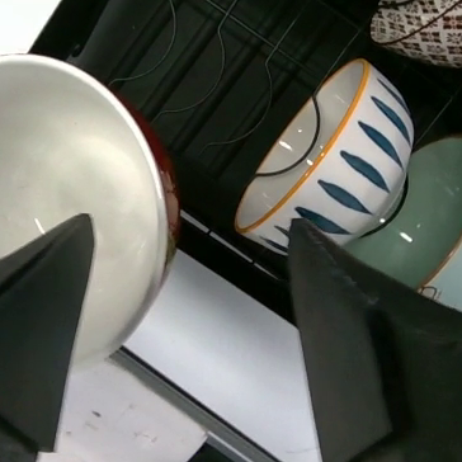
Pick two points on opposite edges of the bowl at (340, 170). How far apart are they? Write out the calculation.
Actual size ≈ 9.7 cm
Opposite edges: (271, 249), (399, 93)
Size in pixels = √((399 - 271)² + (249 - 93)²) = 202 px
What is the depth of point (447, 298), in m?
0.225
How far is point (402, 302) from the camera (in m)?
0.082
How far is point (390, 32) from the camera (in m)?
0.261
